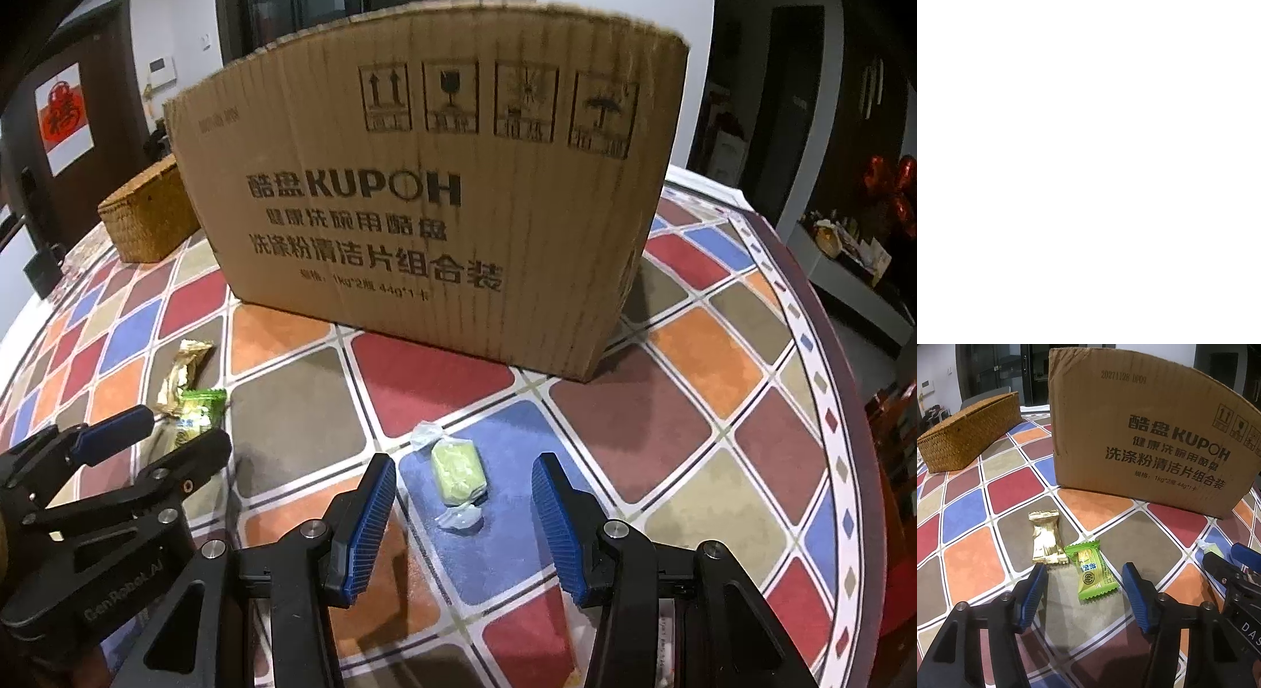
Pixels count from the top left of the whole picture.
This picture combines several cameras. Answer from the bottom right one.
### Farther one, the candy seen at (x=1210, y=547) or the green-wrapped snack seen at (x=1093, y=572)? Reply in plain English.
Out of the candy seen at (x=1210, y=547) and the green-wrapped snack seen at (x=1093, y=572), the one further from the camera is the candy.

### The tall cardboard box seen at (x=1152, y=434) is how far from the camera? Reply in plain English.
Looking through the camera, the tall cardboard box seen at (x=1152, y=434) is about 11.5cm away.

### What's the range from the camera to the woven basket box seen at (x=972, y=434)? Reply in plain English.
Seen from the camera, the woven basket box seen at (x=972, y=434) lies at a depth of 21.5cm.

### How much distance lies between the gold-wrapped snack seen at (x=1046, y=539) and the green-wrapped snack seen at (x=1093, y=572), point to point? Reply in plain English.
distance from the gold-wrapped snack seen at (x=1046, y=539) to the green-wrapped snack seen at (x=1093, y=572) is roughly 4.8cm

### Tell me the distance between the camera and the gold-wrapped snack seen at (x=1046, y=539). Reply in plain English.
The distance from the camera to the gold-wrapped snack seen at (x=1046, y=539) comes out to 13.2cm.

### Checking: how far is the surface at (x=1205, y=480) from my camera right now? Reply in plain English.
Seen from the camera, the surface at (x=1205, y=480) lies at a depth of 13.4cm.

